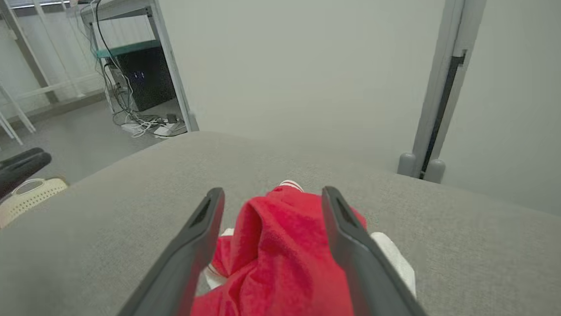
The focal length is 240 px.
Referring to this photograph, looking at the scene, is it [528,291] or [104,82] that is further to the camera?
[104,82]

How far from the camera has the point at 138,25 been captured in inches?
94.44

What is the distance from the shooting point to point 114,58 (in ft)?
5.406

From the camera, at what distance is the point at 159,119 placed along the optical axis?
1.732 m

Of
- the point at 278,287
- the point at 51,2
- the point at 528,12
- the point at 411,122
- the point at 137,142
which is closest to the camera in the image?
the point at 278,287

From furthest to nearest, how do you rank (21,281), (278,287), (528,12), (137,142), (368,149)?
(137,142)
(368,149)
(528,12)
(21,281)
(278,287)

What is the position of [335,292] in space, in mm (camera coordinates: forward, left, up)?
(123, -28, -70)

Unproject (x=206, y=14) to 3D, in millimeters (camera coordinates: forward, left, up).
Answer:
(846, 255, 495)

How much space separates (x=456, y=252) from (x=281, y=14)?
2.295 ft

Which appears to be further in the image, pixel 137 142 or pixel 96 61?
pixel 96 61

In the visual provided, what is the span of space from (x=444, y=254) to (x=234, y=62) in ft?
2.750

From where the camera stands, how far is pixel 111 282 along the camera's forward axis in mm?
248

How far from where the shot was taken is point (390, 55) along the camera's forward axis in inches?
23.46

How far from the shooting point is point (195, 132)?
64.2 cm

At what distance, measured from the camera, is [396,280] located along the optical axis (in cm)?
6.4

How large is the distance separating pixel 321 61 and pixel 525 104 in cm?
46.1

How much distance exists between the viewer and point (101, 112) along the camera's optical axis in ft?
7.166

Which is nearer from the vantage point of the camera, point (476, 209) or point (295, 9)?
point (476, 209)

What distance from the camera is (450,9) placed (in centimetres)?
49.9

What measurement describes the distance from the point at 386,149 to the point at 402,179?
339 millimetres

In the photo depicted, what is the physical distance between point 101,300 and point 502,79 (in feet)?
2.477

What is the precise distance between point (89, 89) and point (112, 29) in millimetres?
644

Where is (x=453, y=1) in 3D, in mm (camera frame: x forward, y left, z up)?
(492, -339, 307)
